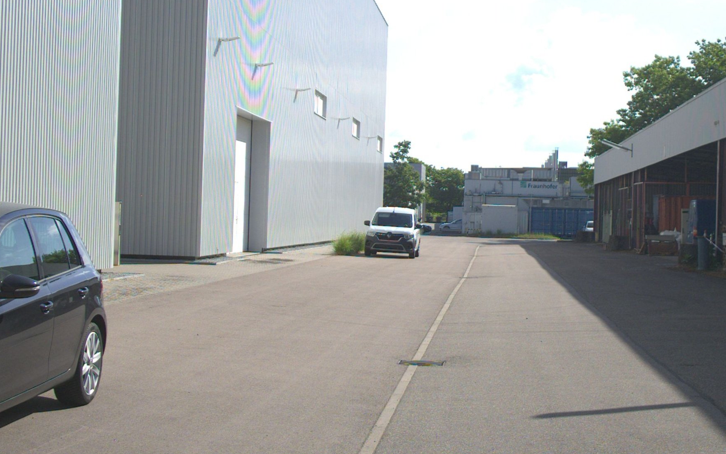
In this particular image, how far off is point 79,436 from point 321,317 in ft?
36.5

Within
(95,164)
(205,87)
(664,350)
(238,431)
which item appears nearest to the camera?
(238,431)

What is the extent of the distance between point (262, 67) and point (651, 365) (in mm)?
30065

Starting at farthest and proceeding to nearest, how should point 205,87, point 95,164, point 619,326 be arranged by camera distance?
point 205,87, point 95,164, point 619,326

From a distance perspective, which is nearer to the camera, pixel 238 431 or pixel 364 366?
pixel 238 431

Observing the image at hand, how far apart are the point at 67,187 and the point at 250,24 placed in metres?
17.4

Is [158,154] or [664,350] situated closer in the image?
[664,350]

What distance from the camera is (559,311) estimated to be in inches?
902

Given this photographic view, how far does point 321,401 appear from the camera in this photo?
11.9 m

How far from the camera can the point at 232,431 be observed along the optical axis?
996 centimetres

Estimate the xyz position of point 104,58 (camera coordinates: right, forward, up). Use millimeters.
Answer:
(-4816, 26402, 3120)

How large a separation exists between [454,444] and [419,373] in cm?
458

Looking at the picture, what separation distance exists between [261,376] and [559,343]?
5.12 meters

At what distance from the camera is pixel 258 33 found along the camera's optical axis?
4242cm

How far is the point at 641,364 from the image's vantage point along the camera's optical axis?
1454 centimetres

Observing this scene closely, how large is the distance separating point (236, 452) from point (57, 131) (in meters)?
15.4

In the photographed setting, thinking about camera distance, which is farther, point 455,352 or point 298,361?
point 455,352

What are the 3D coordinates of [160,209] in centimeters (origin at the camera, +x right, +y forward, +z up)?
(-530, 3706, 47)

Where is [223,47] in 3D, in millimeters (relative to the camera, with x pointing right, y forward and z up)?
(-3685, 37297, 4702)

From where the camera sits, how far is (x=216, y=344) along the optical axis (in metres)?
16.1

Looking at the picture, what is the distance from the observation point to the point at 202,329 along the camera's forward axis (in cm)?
1757

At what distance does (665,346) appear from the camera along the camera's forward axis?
54.4 ft

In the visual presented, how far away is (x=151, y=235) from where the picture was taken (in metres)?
37.1
